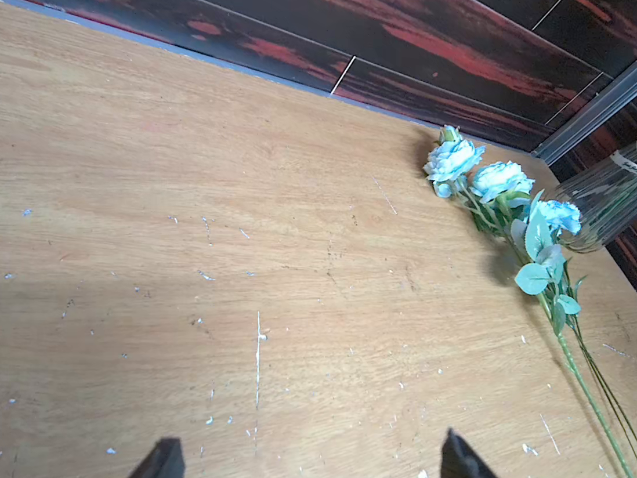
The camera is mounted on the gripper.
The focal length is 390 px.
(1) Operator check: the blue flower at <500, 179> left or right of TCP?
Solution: right
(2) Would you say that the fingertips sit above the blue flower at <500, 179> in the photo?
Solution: no
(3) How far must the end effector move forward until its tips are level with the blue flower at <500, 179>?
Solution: about 14.6 inches
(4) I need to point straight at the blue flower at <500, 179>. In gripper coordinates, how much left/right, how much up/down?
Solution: right 9.0 inches, down 2.5 inches
